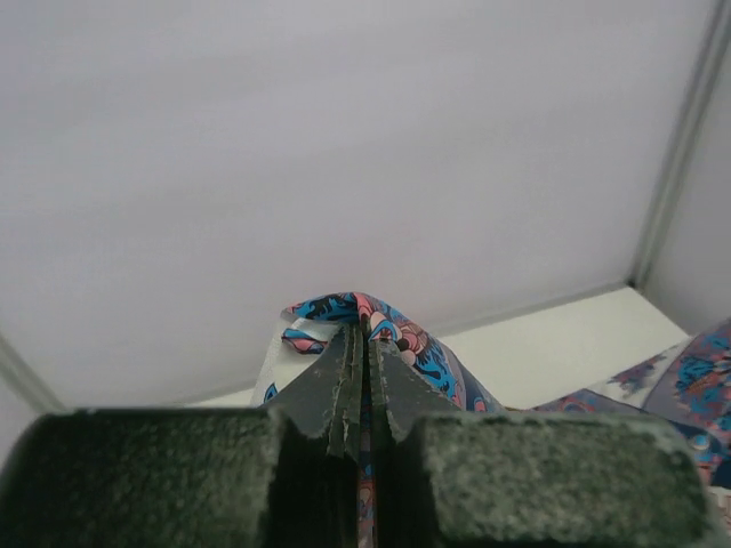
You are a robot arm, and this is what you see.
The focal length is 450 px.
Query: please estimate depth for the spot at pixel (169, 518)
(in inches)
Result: The distance between the lens and the spot at pixel (169, 518) is 1.1 inches.
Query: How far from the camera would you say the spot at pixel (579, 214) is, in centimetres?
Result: The distance from the camera to the spot at pixel (579, 214) is 84.7 centimetres.
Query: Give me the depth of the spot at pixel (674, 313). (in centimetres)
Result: The spot at pixel (674, 313) is at a depth of 89.3 centimetres.
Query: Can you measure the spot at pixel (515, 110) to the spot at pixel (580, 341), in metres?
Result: In the real scene, the spot at pixel (515, 110) and the spot at pixel (580, 341) are separated by 0.448 metres, point to point.
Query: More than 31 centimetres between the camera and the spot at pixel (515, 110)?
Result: yes
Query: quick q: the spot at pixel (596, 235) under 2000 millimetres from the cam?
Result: yes
